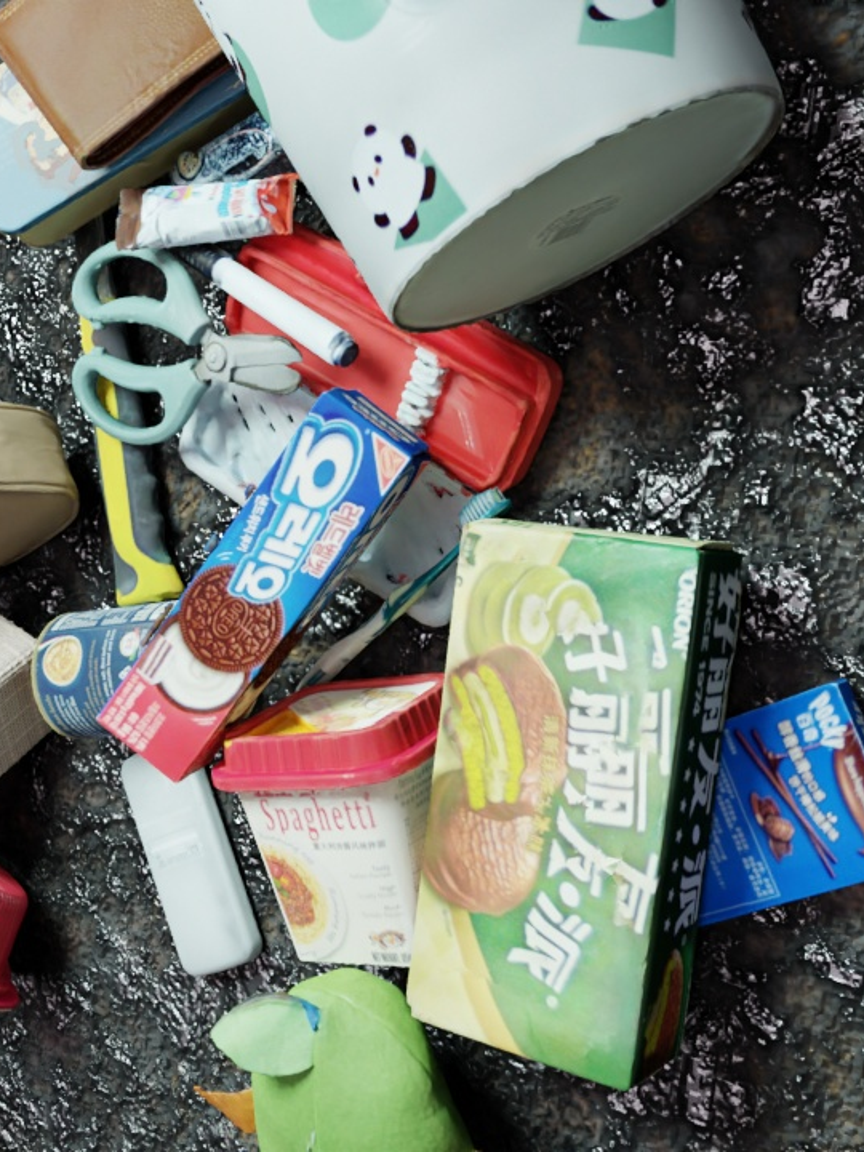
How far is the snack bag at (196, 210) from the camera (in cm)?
77.4
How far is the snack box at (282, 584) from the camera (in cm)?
73.2
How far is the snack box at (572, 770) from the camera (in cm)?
66.8
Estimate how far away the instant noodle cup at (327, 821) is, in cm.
74.4
